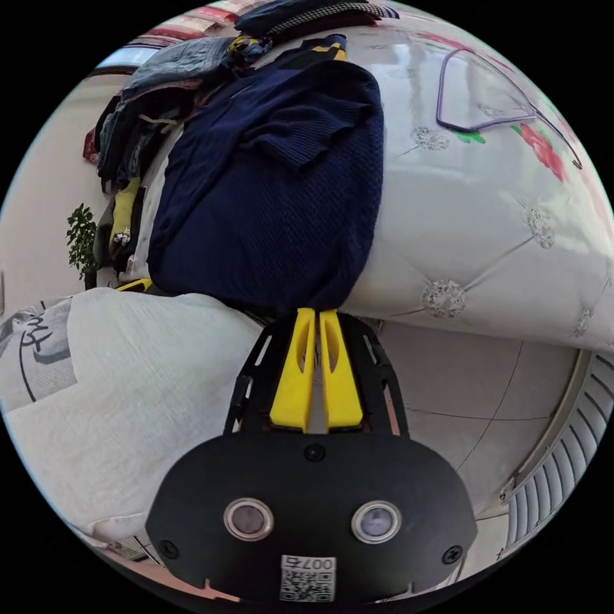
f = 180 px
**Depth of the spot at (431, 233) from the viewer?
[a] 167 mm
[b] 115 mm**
b

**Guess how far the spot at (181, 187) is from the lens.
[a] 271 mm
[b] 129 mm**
a

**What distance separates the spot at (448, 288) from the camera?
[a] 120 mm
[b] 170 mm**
a

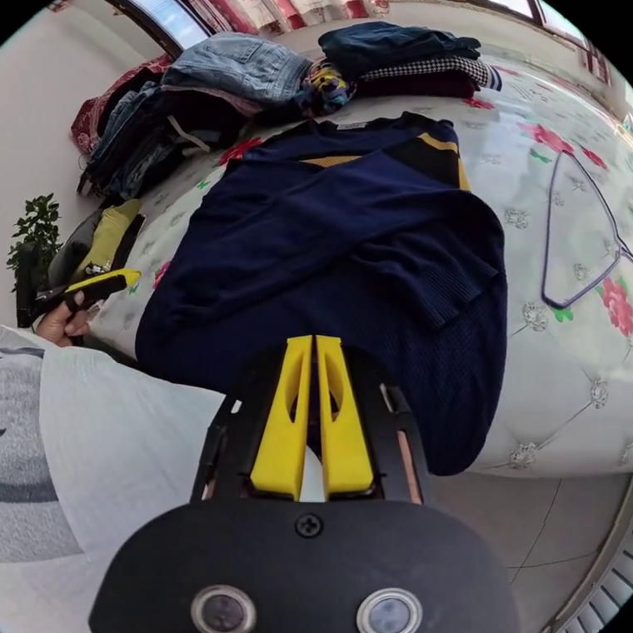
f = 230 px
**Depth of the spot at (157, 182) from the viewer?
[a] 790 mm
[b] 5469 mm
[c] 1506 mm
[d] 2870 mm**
a

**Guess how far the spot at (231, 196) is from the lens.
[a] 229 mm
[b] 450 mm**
b

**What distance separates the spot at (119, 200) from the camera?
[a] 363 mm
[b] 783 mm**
b

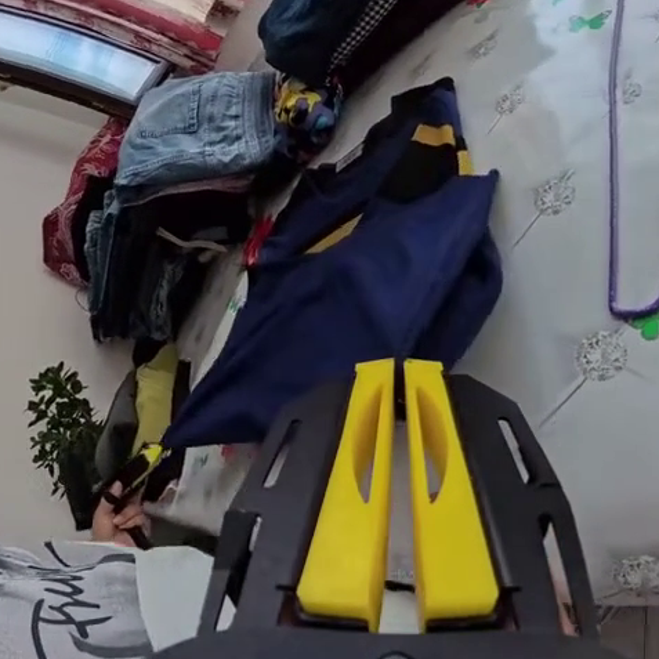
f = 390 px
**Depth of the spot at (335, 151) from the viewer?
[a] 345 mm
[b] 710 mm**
b

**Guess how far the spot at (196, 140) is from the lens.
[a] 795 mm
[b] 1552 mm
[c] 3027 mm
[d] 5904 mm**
a

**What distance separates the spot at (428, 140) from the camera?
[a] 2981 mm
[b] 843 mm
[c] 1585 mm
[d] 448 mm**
d

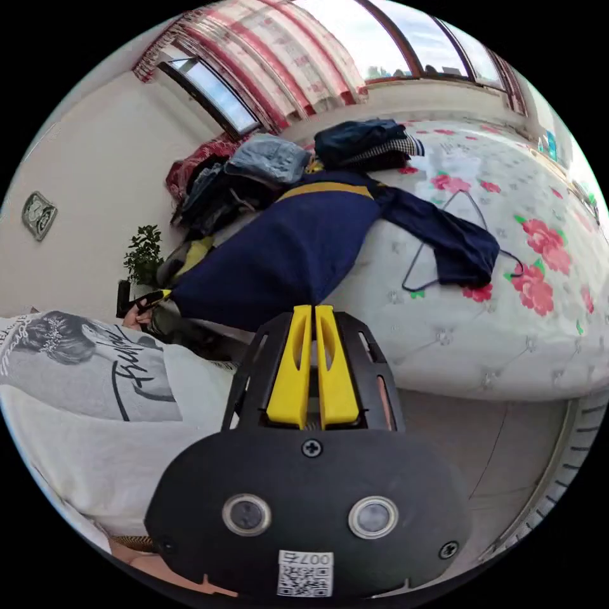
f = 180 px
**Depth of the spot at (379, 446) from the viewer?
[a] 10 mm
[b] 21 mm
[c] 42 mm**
c

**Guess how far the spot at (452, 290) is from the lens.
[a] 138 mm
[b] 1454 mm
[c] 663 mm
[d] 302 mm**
d

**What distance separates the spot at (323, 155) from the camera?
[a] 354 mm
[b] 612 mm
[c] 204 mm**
b

